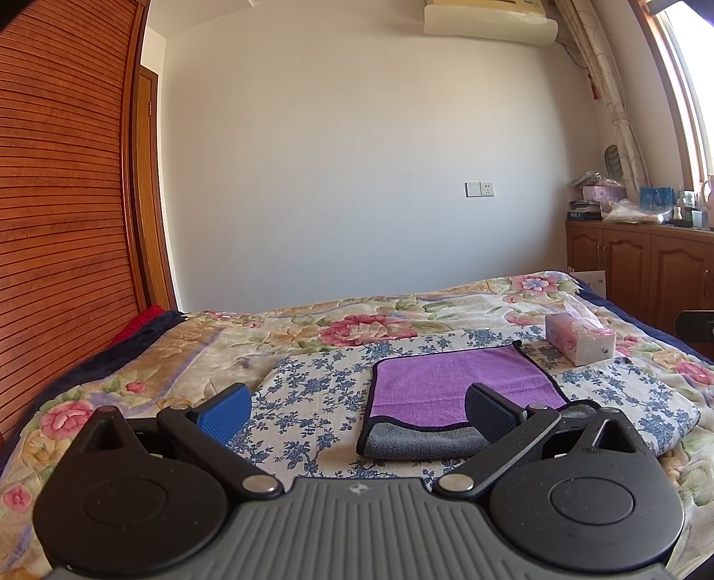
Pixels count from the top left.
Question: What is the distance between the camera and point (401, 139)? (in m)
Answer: Point (401, 139) sits about 1.691 m away.

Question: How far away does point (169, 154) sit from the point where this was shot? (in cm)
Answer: Looks like 170.7 cm.

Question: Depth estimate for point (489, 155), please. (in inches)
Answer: About 66.7 in from the camera.

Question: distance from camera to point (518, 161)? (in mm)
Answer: I'd estimate 1690 mm.

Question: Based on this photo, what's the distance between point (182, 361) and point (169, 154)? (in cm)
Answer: Around 169.9 cm, point to point.

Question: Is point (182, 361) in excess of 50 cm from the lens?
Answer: yes

